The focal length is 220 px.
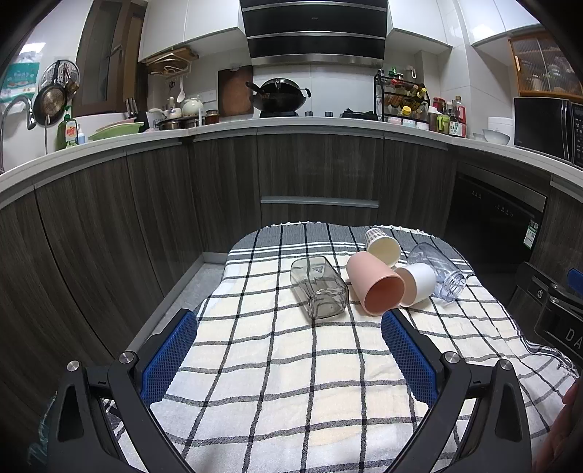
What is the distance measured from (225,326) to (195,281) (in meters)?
0.986

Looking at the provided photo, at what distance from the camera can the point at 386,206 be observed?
1024mm

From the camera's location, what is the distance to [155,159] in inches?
30.39

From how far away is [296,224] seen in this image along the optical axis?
646mm

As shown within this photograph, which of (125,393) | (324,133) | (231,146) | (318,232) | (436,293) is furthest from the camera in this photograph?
(231,146)

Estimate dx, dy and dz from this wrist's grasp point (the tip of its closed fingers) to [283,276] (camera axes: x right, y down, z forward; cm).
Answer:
(-0.9, 2.1, 29.0)

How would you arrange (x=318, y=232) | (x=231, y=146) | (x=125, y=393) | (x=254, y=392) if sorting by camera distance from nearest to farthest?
(x=125, y=393) → (x=254, y=392) → (x=318, y=232) → (x=231, y=146)

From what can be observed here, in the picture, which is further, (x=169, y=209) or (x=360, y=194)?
(x=360, y=194)

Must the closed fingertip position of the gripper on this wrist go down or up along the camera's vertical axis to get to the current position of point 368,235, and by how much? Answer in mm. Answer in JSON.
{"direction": "up", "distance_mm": 59}

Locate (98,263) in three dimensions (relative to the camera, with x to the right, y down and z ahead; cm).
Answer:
(-61.3, 5.5, 52.5)

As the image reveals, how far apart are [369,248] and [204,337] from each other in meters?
0.336

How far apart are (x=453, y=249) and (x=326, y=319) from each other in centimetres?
44.7

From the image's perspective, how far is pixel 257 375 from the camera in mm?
234

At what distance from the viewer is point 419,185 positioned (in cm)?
94.1

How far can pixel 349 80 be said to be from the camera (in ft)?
3.842

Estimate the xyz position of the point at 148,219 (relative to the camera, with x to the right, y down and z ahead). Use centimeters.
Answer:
(-57.6, -11.4, 78.4)

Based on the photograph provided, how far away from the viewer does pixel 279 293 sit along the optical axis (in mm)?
378

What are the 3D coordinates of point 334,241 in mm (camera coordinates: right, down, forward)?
(115, -13, 547)

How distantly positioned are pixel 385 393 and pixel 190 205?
3.880ft

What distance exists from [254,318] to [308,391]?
5.61 inches

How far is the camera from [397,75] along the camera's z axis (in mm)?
1006

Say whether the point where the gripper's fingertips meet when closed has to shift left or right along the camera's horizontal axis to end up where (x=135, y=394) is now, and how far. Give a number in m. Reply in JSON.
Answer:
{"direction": "left", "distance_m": 0.047}

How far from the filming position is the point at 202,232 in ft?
4.057

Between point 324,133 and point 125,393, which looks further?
point 324,133

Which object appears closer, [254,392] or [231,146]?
[254,392]

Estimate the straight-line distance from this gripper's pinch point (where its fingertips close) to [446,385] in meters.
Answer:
0.098

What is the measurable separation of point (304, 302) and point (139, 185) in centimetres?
77.9
